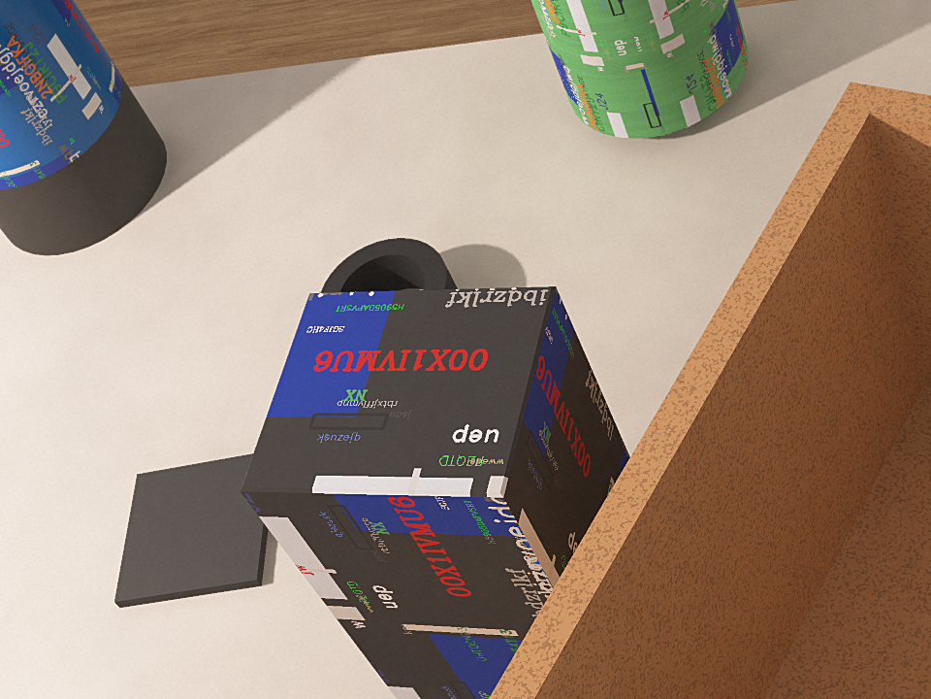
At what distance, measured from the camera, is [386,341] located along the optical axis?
0.436 metres

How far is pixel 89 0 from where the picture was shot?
7.344 ft

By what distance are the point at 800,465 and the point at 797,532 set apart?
21 mm

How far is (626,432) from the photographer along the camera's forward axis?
546 millimetres

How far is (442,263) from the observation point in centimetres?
59.1

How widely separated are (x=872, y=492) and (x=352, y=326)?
16.6cm

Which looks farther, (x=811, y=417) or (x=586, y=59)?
(x=586, y=59)

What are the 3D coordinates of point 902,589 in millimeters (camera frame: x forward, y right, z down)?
(478, 122, 67)

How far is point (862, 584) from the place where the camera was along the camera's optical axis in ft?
1.585

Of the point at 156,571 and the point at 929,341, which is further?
the point at 156,571

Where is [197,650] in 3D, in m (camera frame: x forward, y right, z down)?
(0.547, -0.086, 0.096)

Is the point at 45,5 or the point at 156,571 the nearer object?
the point at 156,571

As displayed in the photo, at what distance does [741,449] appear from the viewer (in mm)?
417

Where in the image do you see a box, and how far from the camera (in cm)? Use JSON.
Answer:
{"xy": [434, 473], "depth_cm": 40.5}

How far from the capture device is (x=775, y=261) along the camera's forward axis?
0.412 meters

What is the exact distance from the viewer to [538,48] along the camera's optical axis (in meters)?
0.675

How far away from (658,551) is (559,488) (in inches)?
1.77

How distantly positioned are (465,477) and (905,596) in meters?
0.149
